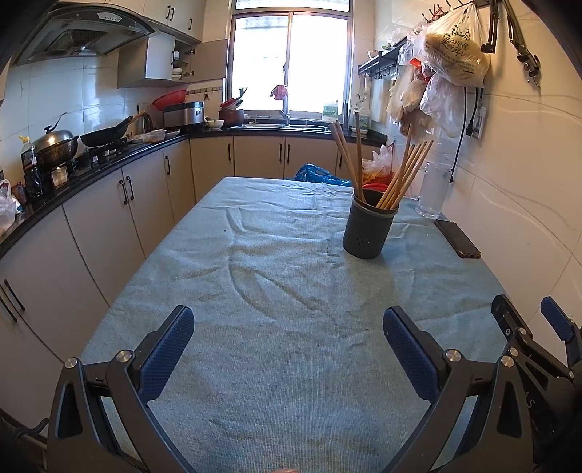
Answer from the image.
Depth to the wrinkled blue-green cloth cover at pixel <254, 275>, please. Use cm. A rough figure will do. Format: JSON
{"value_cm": 32}
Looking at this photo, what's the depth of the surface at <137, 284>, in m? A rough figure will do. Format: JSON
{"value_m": 0.27}
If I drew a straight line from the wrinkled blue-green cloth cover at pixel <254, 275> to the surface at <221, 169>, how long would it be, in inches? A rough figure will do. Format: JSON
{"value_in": 57}
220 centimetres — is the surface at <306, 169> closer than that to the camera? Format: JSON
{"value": true}
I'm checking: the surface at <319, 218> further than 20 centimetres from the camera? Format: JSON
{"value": true}
